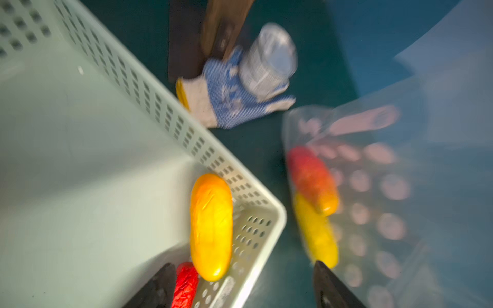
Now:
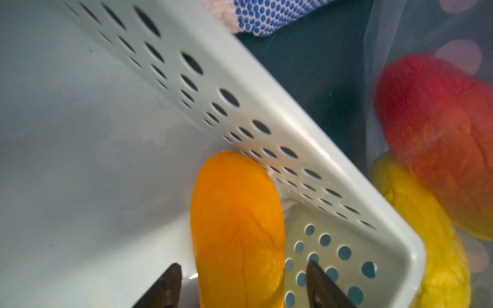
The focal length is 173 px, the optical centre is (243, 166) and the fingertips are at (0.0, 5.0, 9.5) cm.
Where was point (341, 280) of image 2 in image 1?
[259, 231]
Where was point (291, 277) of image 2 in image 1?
[239, 242]
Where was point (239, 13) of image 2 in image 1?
[218, 119]
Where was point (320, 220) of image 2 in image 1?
[254, 212]
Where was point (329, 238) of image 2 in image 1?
[256, 219]
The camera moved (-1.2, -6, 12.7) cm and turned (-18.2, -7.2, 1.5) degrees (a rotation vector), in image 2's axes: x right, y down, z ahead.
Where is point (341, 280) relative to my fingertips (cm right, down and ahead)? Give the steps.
Same point in image 1: (259, 231)
Lens distortion: small
With the camera's turn undone = (259, 231) rotated by (18.2, 7.2, -1.5) degrees = (281, 173)
Shift in y = 173 − 280 = -107 px
Pixels from centre = 173 − 166 = 7 px
Depth = (focal length × move down − pixels from centre × move ahead) / shift = (173 × (-6) − 7 × 12.7) / (-107) = (-1038 − 88.9) / (-107) = -1126.9 / (-107) = 10.5 cm
Right of the camera ≈ 6.0 cm
Down from the camera ≈ 6.4 cm
Offset = (right, down, depth) − fingertips = (6.0, 6.4, 10.5) − (0.0, 5.0, 9.5) = (6.0, 1.4, 1.0) cm
Is that point where the fingertips would close? no
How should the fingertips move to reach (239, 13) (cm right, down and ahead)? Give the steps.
Same point in image 1: (218, 119)
Lens distortion: small
With the camera's turn undone = (218, 119) rotated by (18.2, 7.2, -1.5) degrees = (236, 53)
Shift in y = 53 − 13 = 40 px
Pixels from centre = 53 − 166 = -113 px
Depth = (focal length × move down − pixels from centre × move ahead) / shift = (173 × (-6) − (-113) × 12.7) / 40 = (-1038 − (-1435.1)) / 40 = 397.1 / 40 = 9.9 cm
Right of the camera ≈ -0.2 cm
Down from the camera ≈ -8.2 cm
Offset = (right, down, depth) − fingertips = (-0.2, -8.2, 9.9) − (0.0, 5.0, 9.5) = (-0.2, -13.2, 0.4) cm
Is that point where the fingertips would close? no
